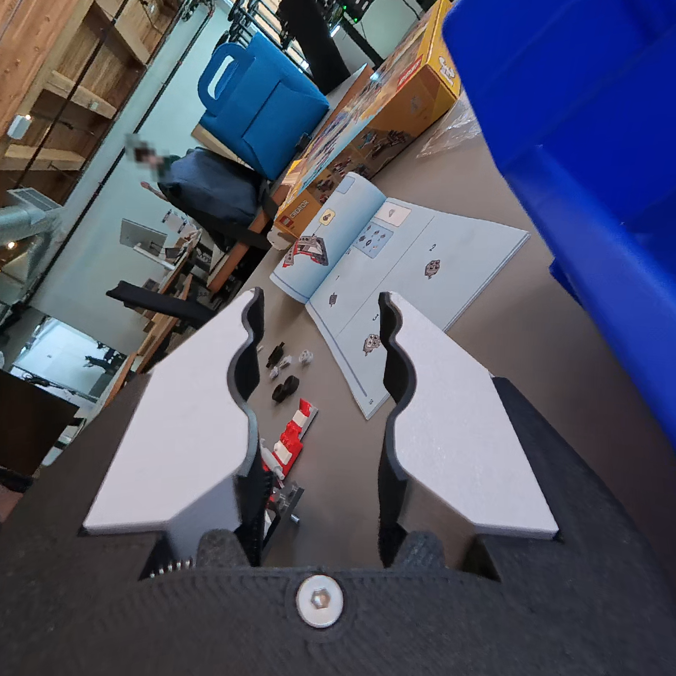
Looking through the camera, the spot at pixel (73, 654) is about 0.045 metres away.
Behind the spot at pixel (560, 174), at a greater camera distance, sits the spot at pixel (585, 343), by 0.021 metres.
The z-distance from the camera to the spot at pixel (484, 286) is 0.204 metres.
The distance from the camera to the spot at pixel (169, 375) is 0.091 metres.
